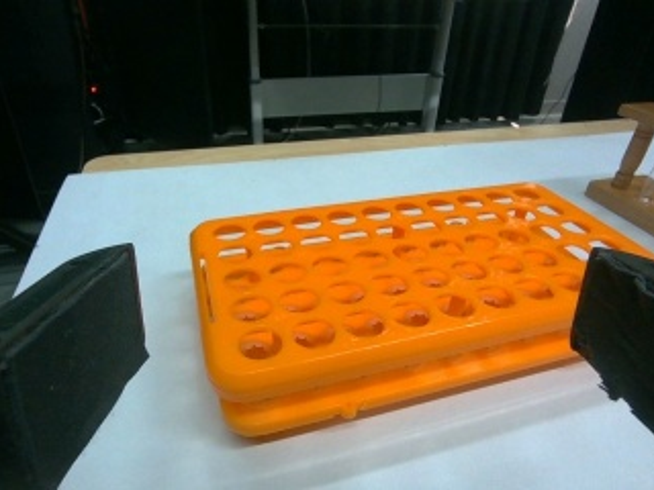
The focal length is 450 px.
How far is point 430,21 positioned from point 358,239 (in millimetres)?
2202

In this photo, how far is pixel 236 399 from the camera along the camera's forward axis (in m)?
0.170

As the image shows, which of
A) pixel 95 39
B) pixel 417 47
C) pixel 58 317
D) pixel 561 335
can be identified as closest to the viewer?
pixel 58 317

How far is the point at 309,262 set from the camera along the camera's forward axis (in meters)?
0.231

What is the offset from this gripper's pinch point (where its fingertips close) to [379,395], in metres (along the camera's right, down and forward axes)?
(0.017, 0.059, 0.082)

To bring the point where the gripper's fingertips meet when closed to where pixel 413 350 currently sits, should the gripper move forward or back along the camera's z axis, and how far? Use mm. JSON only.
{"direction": "forward", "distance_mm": 73}

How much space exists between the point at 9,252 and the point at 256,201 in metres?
1.354

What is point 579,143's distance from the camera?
1.784ft

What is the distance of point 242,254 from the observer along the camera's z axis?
24.0cm

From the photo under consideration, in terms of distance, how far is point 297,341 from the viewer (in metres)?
0.190

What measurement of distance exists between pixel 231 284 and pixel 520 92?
8.907ft

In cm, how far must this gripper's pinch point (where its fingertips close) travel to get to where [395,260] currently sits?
12.4

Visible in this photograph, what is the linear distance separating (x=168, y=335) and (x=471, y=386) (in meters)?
0.165

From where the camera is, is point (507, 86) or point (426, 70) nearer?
point (426, 70)

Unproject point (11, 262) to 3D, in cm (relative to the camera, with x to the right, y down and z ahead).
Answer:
(-96.4, 5.3, 131.8)

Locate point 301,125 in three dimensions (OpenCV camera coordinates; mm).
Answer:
(-132, -611, 2269)

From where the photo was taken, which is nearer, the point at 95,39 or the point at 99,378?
the point at 99,378

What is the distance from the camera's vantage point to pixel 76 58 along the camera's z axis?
1.229 meters

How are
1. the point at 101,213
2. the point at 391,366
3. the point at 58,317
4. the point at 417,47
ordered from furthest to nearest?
1. the point at 417,47
2. the point at 101,213
3. the point at 391,366
4. the point at 58,317

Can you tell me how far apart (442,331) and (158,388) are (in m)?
0.140

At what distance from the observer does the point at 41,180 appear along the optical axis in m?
1.282

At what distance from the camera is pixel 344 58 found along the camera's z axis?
208.9 cm

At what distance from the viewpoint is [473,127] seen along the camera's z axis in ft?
8.184

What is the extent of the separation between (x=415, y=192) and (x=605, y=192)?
0.167m

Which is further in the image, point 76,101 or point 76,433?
point 76,101

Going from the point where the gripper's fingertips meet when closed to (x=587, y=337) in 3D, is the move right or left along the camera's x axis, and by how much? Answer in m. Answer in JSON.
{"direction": "right", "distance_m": 0.044}

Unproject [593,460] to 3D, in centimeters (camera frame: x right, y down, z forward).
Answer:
(11.7, 9.5, 19.6)
